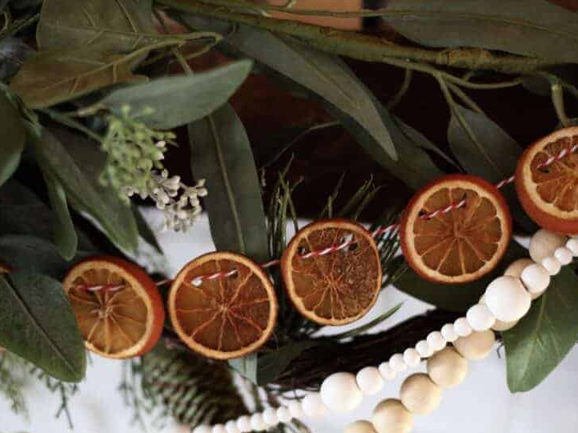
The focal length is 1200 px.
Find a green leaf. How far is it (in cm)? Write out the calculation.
Location: (230, 182)
Opposite edges: (211, 114), (250, 257)
Apparent size = √((250 - 211)² + (257 - 114)²) = 148 px
True size ≈ 8.8 cm
Distance from the camera = focal length · true size / apparent size = 1200 · 8.8 / 148 = 71.4 cm
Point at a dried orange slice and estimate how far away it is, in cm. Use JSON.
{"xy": [574, 180], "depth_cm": 68.1}
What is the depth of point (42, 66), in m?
0.638
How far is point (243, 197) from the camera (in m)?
0.713
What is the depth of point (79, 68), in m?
0.643
